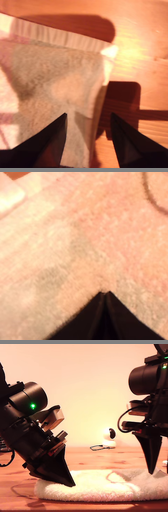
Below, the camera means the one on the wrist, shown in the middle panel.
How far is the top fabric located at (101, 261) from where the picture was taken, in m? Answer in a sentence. From the viewpoint of this photo, the top fabric located at (101, 261) is 0.140 m away.
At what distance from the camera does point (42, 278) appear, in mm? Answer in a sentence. The camera sees point (42, 278) at a depth of 128 mm.
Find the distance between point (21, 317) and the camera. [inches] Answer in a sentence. The estimated depth of point (21, 317) from the camera is 4.8 in.
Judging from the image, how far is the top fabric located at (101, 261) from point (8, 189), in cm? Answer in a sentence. The distance of the top fabric located at (101, 261) from point (8, 189) is about 6.8 cm.
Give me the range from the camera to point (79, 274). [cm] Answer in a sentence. The distance from the camera to point (79, 274) is 13.5 cm.
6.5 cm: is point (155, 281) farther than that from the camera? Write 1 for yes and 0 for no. 1
